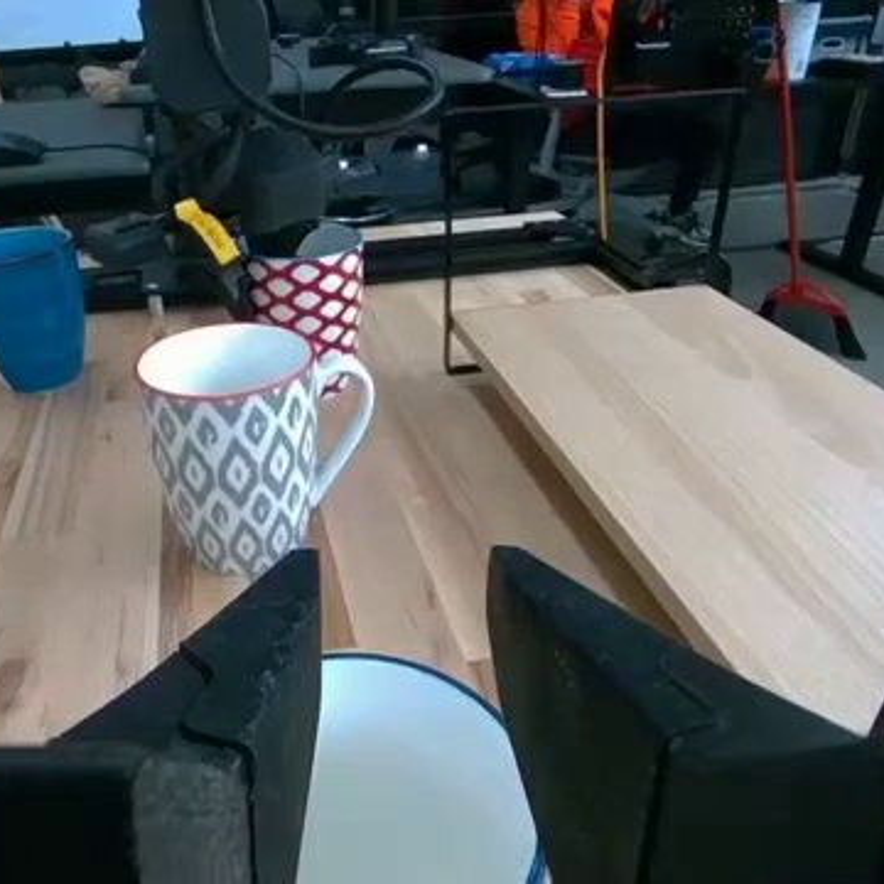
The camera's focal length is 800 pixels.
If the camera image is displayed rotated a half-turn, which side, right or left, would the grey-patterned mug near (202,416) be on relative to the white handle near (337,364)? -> right
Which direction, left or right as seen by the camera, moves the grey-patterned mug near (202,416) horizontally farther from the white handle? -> left
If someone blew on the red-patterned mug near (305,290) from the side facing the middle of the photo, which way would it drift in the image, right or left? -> left
